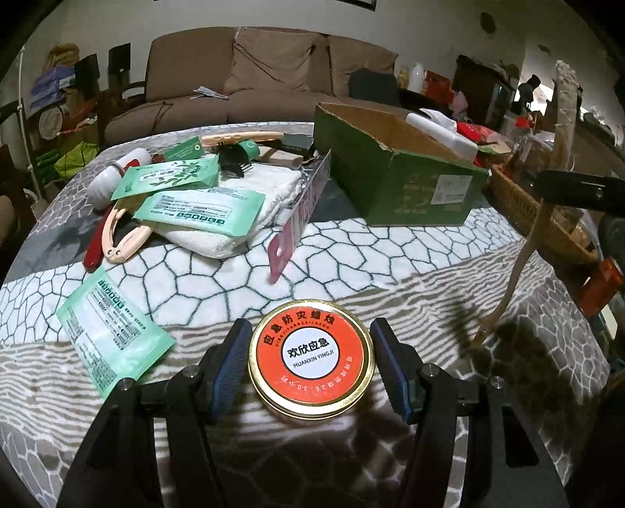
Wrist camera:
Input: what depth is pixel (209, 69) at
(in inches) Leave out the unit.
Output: 39.9
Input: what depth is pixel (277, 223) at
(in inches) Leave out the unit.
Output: 9.3
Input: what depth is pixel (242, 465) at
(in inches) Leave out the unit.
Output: 3.6
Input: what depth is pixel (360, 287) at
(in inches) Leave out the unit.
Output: 7.6
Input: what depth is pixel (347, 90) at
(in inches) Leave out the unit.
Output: 51.1
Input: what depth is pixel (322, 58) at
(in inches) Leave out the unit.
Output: 46.7
